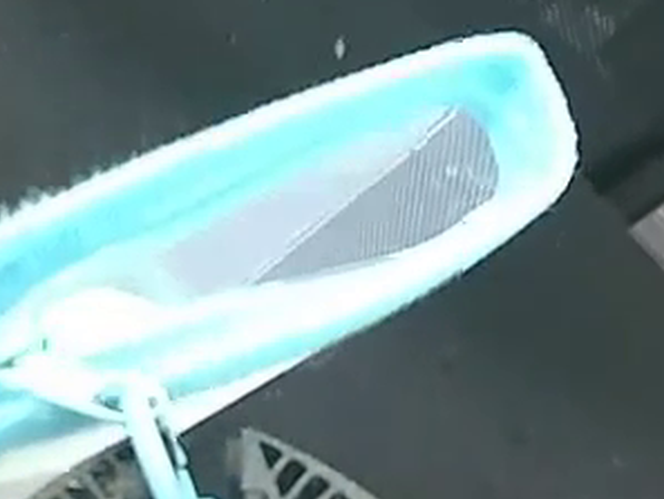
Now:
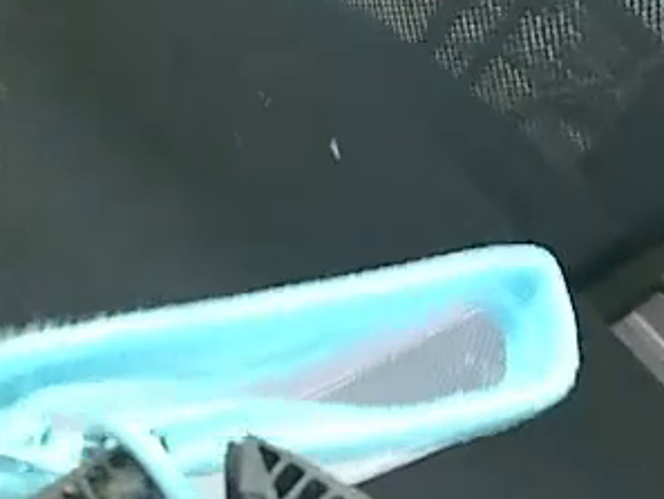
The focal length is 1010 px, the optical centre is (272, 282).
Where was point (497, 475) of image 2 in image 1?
[509, 394]
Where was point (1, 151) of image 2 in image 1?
out of view
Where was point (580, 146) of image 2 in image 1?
[604, 31]
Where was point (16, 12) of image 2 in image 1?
out of view
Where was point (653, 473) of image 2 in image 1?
out of view
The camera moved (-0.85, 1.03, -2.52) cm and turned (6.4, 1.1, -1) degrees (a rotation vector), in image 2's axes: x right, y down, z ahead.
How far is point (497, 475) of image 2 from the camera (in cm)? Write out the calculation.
Same point in image 1: (509, 394)
Lens distortion: small
Without the rotation = (509, 394) rotated by (-6.4, -1.1, 1) degrees = (490, 513)
Shift in y = 513 - 475 = 38 px
Pixels from centre = 513 - 282 = 231 px
Depth = (focal length × move down - pixels from centre × move ahead) / shift = (1010 × 1.03 - 231 × (-2.52)) / 38 = (1040.3 - (-582.12)) / 38 = 1622.42 / 38 = 42.7 cm
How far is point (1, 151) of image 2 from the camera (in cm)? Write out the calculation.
Same point in image 1: out of view, so can't triangulate
Depth ≈ 42.6 cm
